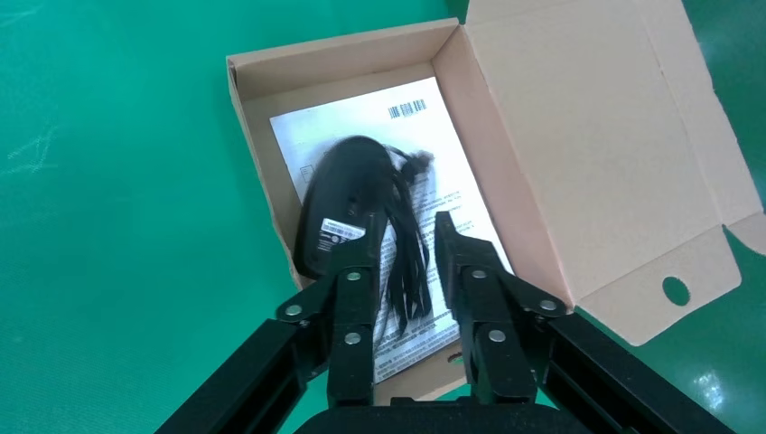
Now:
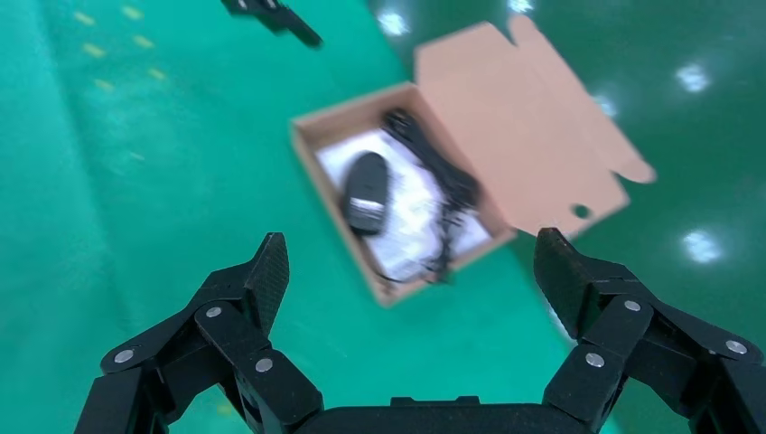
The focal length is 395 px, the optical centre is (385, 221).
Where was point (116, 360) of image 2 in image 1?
on the gripper
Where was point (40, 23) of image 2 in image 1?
out of view
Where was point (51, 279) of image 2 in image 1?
out of view
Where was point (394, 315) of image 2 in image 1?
hidden
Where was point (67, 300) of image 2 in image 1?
out of view
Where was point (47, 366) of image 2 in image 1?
out of view
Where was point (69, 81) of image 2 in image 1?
out of view
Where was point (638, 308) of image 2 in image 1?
on the gripper
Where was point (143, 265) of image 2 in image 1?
out of view
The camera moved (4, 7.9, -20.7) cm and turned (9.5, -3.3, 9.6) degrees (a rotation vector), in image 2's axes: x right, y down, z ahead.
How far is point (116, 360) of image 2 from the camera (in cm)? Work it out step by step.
In image 1: it moves with the camera, so can't triangulate
Depth ≈ 8.6 cm
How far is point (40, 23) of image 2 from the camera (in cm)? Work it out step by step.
In image 1: out of view, so can't triangulate
Depth ≈ 49.1 cm
